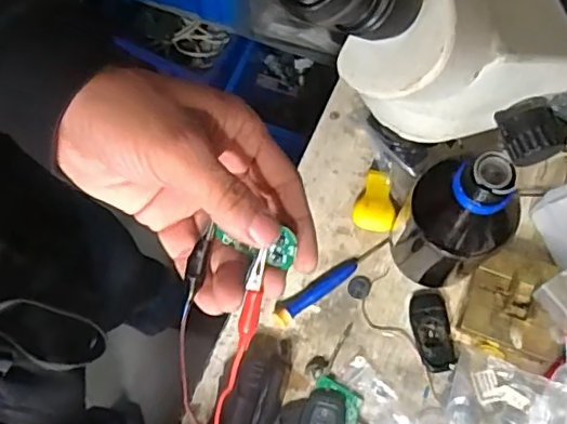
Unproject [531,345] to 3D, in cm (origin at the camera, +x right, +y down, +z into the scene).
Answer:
(20.5, 11.0, 50.2)

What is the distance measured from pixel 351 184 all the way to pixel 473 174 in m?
0.203

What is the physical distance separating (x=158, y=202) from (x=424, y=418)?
32.1 centimetres

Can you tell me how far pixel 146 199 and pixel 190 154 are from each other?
56 mm

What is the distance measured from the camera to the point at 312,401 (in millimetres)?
508

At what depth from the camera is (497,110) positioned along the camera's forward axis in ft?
1.151

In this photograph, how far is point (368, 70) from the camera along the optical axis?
0.979ft

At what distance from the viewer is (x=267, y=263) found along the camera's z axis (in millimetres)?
289

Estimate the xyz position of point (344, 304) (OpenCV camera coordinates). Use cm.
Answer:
(5.4, 8.2, 53.9)

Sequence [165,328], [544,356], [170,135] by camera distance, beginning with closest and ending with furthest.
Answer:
[170,135], [544,356], [165,328]

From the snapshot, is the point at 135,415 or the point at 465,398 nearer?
the point at 465,398

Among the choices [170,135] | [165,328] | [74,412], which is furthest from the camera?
[165,328]

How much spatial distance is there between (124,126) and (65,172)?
0.057m

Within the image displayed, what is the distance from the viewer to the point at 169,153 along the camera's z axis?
253 millimetres

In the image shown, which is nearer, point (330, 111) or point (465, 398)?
point (465, 398)

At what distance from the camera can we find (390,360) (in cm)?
52.2

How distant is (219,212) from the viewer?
264 millimetres

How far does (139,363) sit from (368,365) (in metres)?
0.800

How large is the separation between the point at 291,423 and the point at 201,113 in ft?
1.055

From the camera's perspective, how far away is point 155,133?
9.98 inches

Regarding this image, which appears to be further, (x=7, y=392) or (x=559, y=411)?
(x=559, y=411)

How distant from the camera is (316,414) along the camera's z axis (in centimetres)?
50.0

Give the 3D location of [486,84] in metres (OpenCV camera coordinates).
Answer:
(0.105, -0.066, 0.315)
